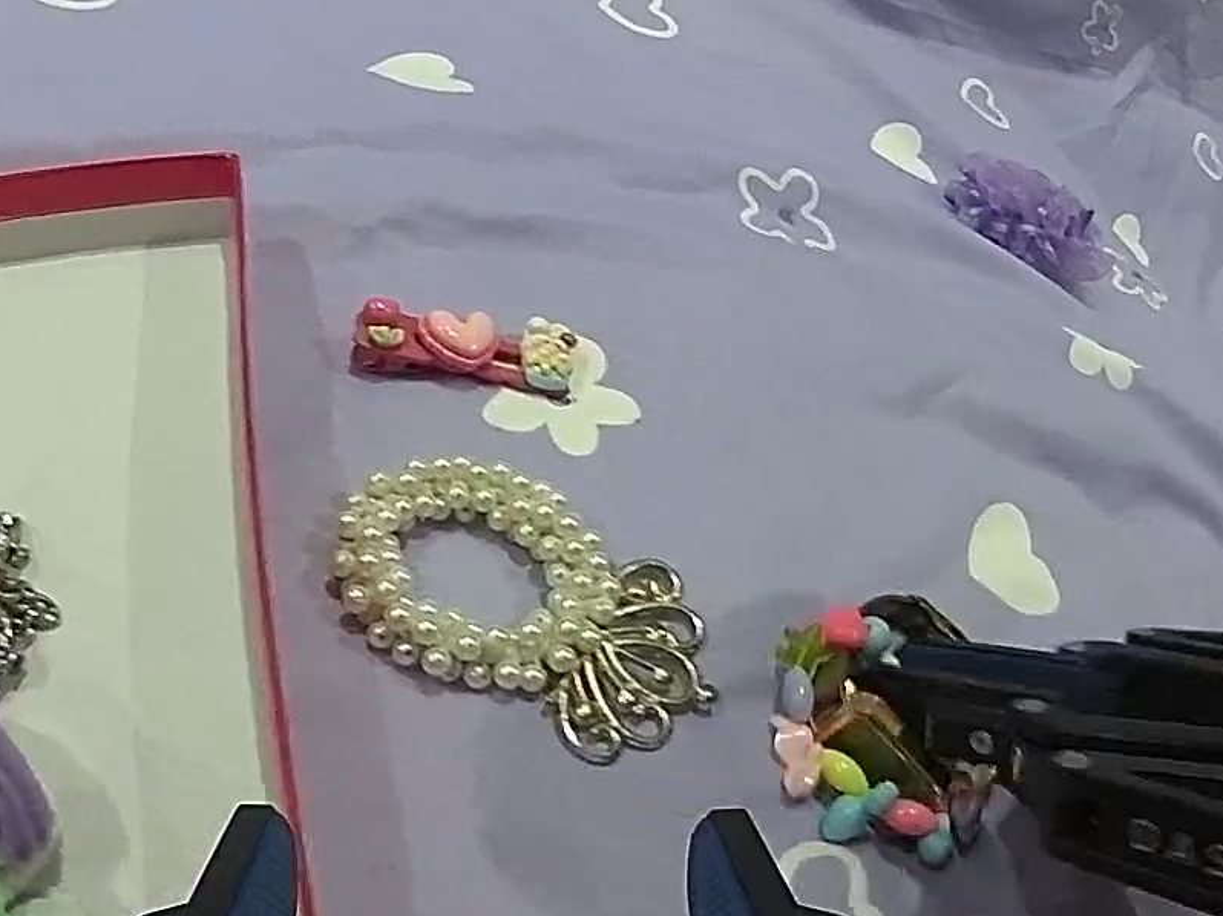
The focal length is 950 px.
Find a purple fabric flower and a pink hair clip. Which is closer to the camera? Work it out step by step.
Purple fabric flower: pixel (1007, 201), depth ≈ 35.3 cm
Pink hair clip: pixel (394, 340), depth ≈ 23.4 cm
Compare the depths: 23.4 < 35.3
Answer: pink hair clip
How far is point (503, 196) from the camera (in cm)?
28.2
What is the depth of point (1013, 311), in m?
0.32
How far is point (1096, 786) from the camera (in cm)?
13.4
